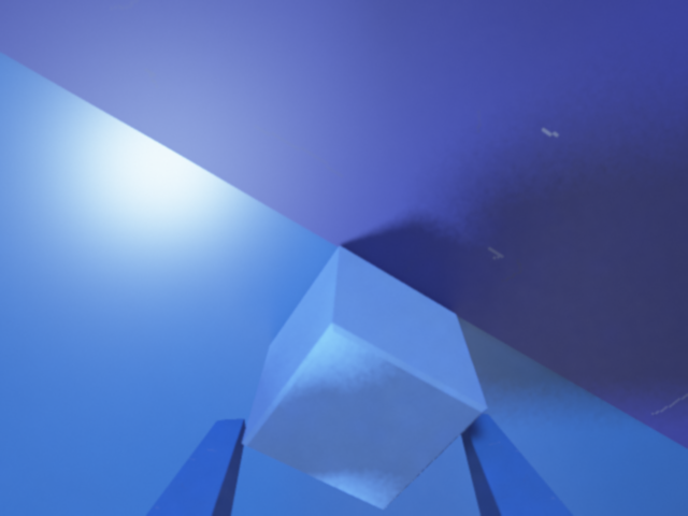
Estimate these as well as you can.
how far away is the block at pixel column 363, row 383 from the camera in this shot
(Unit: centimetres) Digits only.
9.4

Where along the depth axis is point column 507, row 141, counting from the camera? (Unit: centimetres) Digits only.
11.0

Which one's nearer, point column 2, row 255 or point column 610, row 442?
point column 2, row 255

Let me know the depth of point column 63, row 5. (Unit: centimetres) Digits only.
10.1

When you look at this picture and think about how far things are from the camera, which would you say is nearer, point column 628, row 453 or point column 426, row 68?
point column 426, row 68

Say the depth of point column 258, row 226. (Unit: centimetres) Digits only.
12.2

